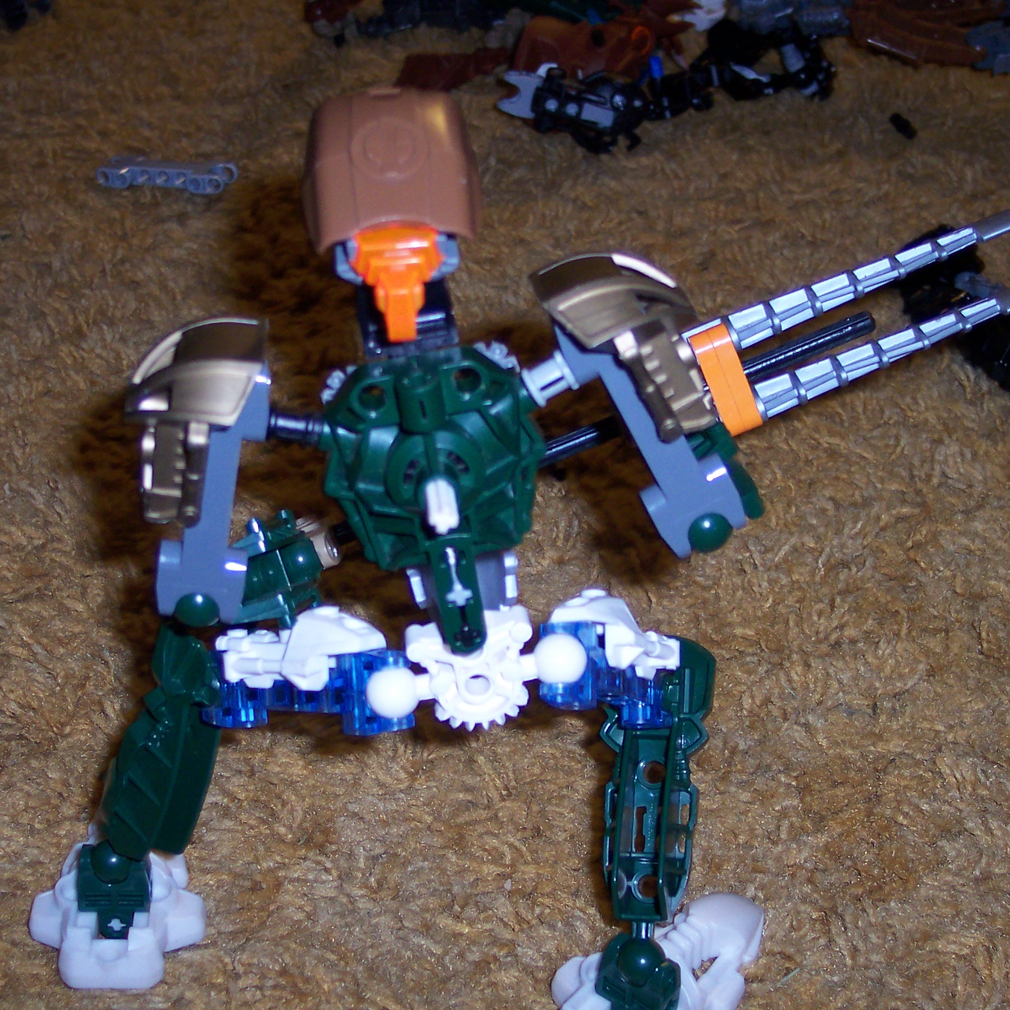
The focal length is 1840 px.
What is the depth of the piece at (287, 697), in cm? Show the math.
Endpoints: (220, 685), (406, 660)
True span ~ 3.8 cm
Span in the image = sqrt((406 - 220)**2 + (685 - 660)**2) = 188 px
Distance from the camera = focal length * true span / span in the image = 1840 * 3.8 / 188 = 37.2 cm
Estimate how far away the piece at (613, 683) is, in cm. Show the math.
Endpoints: (540, 683), (672, 722)
True span ~ 2.8 cm
Span in the image = sqrt((672 - 540)**2 + (722 - 683)**2) = 138 px
Distance from the camera = focal length * true span / span in the image = 1840 * 2.8 / 138 = 37.3 cm
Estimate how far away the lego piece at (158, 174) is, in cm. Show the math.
Endpoints: (97, 169), (234, 180)
True span ~ 5.6 cm
Span in the image = sqrt((234 - 97)**2 + (180 - 169)**2) = 137 px
Distance from the camera = focal length * true span / span in the image = 1840 * 5.6 / 137 = 75.2 cm
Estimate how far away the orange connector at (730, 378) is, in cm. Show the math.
Endpoints: (706, 327), (747, 430)
True span ~ 2.3 cm
Span in the image = sqrt((747 - 706)**2 + (430 - 327)**2) = 111 px
Distance from the camera = focal length * true span / span in the image = 1840 * 2.3 / 111 = 38.1 cm
